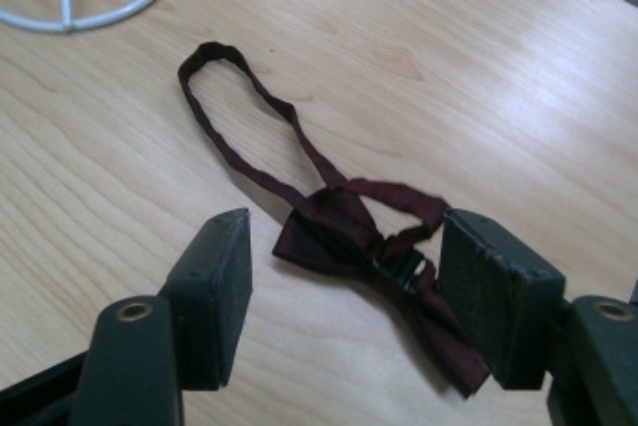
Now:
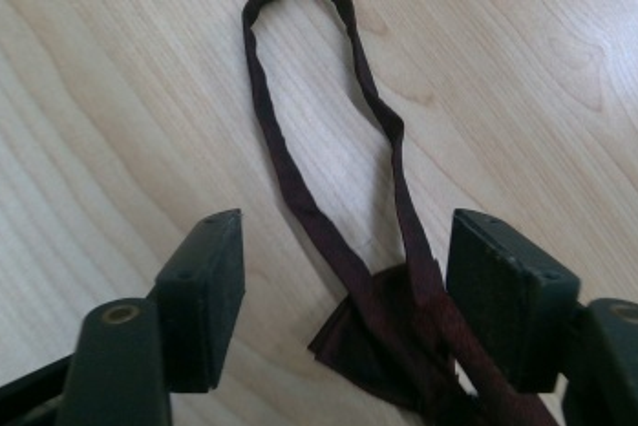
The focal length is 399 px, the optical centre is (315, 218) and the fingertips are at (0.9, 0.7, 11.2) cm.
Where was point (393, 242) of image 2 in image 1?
[314, 180]
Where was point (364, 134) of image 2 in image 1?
[274, 125]
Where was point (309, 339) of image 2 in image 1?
[271, 249]
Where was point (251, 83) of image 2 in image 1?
[194, 114]
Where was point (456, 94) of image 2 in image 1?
[326, 91]
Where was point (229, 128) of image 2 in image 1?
[184, 142]
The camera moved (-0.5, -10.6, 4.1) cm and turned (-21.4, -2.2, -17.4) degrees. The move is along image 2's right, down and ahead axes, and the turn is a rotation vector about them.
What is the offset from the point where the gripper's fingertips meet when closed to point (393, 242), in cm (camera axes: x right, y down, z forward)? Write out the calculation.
Match in image 1: (314, 180)
Lens distortion: small
Without the rotation = (314, 180) rotated by (21.4, 2.2, 17.4) degrees = (367, 23)
Parallax in y = 23 - 242 = -219 px
Pixels from centre = 23 - 218 = -195 px
Depth = (focal length × move down - pixels from centre × move ahead) / parallax = (399 × (-10.6) - (-195) × 4.1) / (-219) = (-4229.4 - (-799.5)) / (-219) = -3429.9 / (-219) = 15.7 cm
Right of the camera = (x - centre x) × depth / focal length = (393 - 315) × 15.7 / 399 = 3.1 cm
Down from the camera = (y - centre y) × depth / focal length = (242 - 218) × 15.7 / 399 = 0.9 cm
Offset = (right, down, depth) - fingertips = (3.1, 0.9, 15.7) - (0.9, 0.7, 11.2) = (2.2, 0.2, 4.5) cm
Would closing now pinch that exact spot? no
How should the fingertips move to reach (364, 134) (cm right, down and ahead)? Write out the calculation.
Match in image 1: (274, 125)
Lens distortion: small
Without the rotation = (274, 125) rotated by (21.4, 2.2, 17.4) degrees = (344, -61)
Parallax in y = -61 - 134 = -195 px
Pixels from centre = -61 - 218 = -279 px
Depth = (focal length × move down - pixels from centre × move ahead) / parallax = (399 × (-10.6) - (-279) × 4.1) / (-195) = (-4229.4 - (-1143.9)) / (-195) = -3085.5 / (-195) = 15.8 cm
Right of the camera = (x - centre x) × depth / focal length = (364 - 315) × 15.8 / 399 = 1.9 cm
Down from the camera = (y - centre y) × depth / focal length = (134 - 218) × 15.8 / 399 = -3.3 cm
Offset = (right, down, depth) - fingertips = (1.9, -3.3, 15.8) - (0.9, 0.7, 11.2) = (1.0, -4.0, 4.6) cm
Would closing now pinch that exact spot? no
